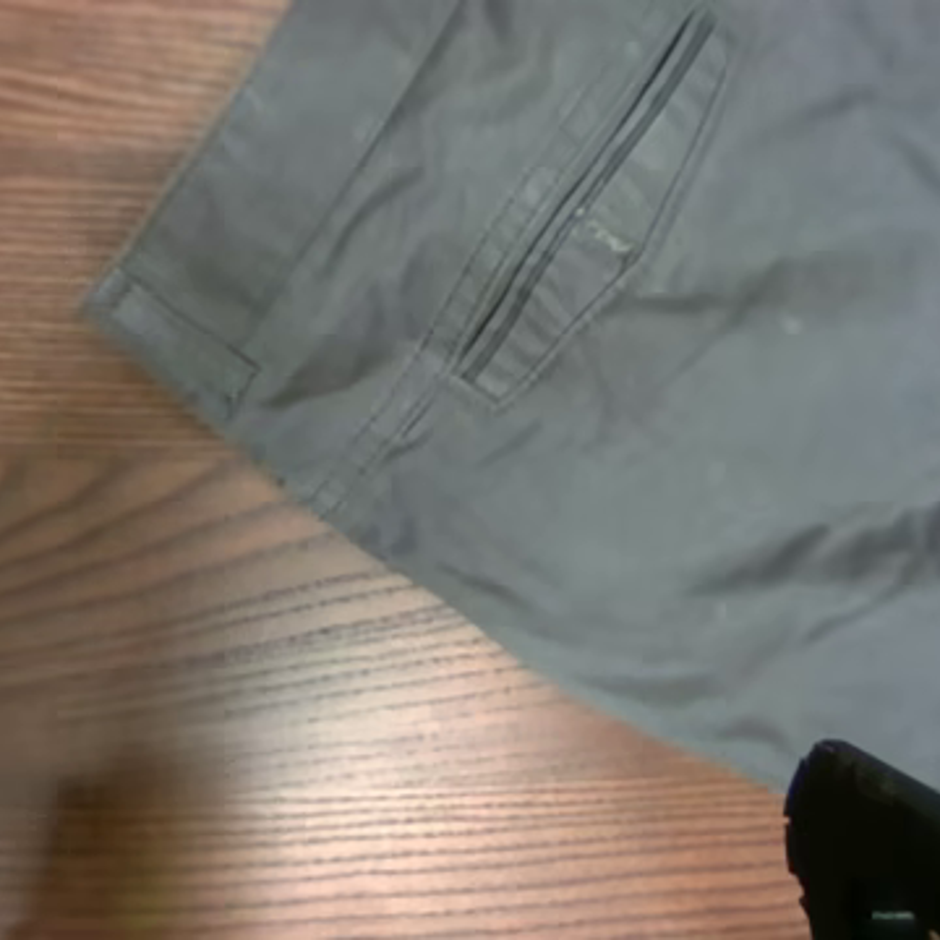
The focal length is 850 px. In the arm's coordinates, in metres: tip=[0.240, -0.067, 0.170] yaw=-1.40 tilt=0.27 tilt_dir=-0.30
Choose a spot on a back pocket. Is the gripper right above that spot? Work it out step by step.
Back pocket: pixel (604, 218)
Going straight down, the gripper lands at: (322, 459)
Error right in the image ≈ 0.088 m
Error up in the image ≈ 0.075 m
Image right, in the arm's axes = (cos(yaw), sin(yaw)) = (cos(-1.40), sin(-1.40)) = (0.170, -0.985)
Image up, in the arm's axes = (-sin(yaw), cos(yaw)) = (0.985, 0.170)
Move = error right × image right + error up × image up = 0.088 × (0.170, -0.985) + 0.075 × (0.985, 0.170) = (0.089, -0.074) m
Goal = tip + move = (0.240, -0.067) + (0.089, -0.074) = (0.329, -0.141) m
Distance to move = √(0.089² + (-0.074)²) = 0.116 m
Lined up (within 0.02 m)? 0.116 ≥ 0.02, so no
